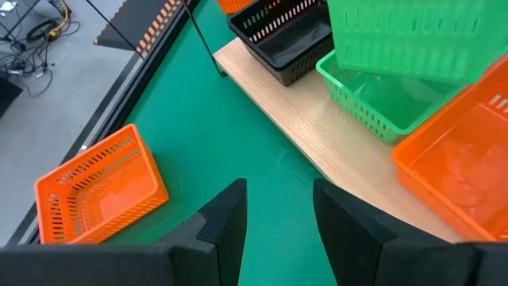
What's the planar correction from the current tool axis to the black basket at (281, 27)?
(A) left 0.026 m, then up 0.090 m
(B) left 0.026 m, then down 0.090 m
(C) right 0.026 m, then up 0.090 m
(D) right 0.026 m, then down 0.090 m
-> C
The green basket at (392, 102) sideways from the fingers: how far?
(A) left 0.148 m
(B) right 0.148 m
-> B
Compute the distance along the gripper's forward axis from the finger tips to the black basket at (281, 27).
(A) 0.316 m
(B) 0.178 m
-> A
